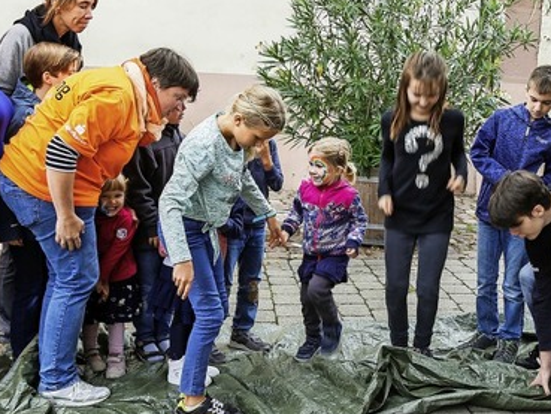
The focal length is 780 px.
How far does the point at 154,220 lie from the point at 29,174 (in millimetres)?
719

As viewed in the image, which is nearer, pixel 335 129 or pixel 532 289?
pixel 532 289

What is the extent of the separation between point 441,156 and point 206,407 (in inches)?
65.9

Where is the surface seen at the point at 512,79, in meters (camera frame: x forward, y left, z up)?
(10.29, -3.18, 1.70)

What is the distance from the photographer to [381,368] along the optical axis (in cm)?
366

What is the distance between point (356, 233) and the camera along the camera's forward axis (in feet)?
13.2

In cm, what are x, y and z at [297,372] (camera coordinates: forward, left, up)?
(390, -11, -82)

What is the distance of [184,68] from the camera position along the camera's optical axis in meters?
3.25

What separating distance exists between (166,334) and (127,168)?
3.09 ft

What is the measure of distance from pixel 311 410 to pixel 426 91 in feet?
5.24

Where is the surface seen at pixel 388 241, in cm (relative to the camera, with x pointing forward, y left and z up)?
(404, -59, -18)

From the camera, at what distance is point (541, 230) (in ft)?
11.2

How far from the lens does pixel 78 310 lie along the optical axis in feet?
11.4

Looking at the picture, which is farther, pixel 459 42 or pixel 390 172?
pixel 459 42

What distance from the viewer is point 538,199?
3.28 meters

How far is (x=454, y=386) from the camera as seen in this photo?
365cm

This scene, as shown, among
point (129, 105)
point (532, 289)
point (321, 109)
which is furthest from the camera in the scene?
point (321, 109)

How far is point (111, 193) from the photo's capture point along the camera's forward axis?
146 inches

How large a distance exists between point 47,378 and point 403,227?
1.83m

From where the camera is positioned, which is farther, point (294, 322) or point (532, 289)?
point (294, 322)

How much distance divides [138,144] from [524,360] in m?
2.28

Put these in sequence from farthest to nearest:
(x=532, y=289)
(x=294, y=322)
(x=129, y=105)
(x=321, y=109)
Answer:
(x=321, y=109) > (x=294, y=322) > (x=532, y=289) > (x=129, y=105)

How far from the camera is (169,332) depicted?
3.96 m
